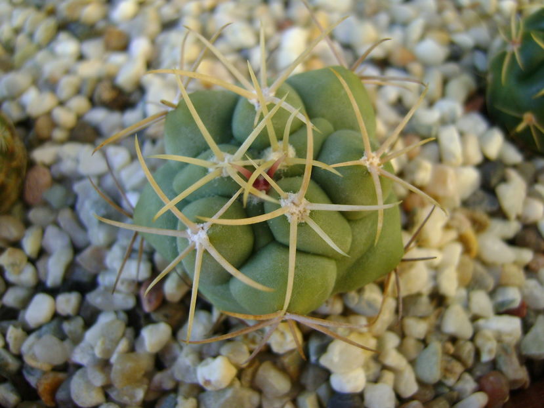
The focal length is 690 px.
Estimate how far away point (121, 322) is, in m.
0.138
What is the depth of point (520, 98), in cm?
14.8
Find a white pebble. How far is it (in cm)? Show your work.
Position in the image: (512, 193)
Endpoints: (511, 219), (512, 168)
Apparent size = √((512 - 511)² + (219 - 168)²) = 51 px
Real size ≈ 1.1 cm
Depth = focal length × real size / apparent size = 690 × 1.1 / 51 = 14.9 cm
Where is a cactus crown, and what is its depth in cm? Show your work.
Position in the image: (273, 189)
Endpoints: (102, 218), (436, 203)
Apparent size = √((436 - 102)² + (218 - 203)²) = 334 px
Real size ≈ 5.4 cm
Depth = focal length × real size / apparent size = 690 × 5.4 / 334 = 11.2 cm
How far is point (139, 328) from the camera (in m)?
0.140
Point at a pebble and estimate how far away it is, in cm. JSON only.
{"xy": [502, 327], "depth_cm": 13.9}
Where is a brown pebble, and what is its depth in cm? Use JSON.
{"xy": [37, 184], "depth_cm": 15.0}
